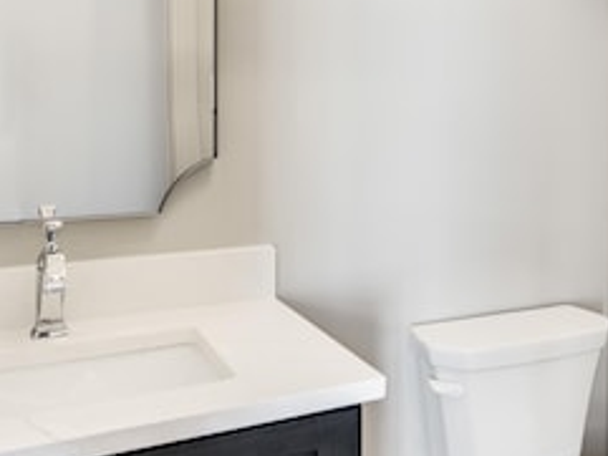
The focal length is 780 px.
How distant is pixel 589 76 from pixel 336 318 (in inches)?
34.6

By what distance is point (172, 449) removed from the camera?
110 cm

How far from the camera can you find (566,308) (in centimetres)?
186

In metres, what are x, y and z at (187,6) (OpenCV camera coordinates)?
(-0.21, -0.43, 1.56)

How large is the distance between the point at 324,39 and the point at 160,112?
1.19 ft

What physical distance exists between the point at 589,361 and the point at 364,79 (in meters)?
0.81

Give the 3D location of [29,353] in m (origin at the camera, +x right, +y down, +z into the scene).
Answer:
(-0.42, 0.19, 1.43)

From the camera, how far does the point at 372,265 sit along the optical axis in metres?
1.77

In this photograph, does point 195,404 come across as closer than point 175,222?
Yes

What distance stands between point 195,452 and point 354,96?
33.5 inches

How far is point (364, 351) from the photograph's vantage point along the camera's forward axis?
70.4 inches

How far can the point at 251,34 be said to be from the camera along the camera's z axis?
5.32 ft

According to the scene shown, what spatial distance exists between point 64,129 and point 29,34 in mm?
178

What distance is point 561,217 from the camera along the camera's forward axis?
1917mm

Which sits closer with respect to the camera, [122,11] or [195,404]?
[195,404]

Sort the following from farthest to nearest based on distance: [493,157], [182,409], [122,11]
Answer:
[493,157]
[122,11]
[182,409]

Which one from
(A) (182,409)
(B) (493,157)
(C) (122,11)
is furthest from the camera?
(B) (493,157)

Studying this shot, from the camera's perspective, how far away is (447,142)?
1788 mm

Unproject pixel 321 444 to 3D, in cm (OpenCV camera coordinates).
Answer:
(3, 30, 117)

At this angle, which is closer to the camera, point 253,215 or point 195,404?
point 195,404

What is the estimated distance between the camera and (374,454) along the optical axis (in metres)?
1.81

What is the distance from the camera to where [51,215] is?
1520 millimetres

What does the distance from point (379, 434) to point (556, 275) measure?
58cm
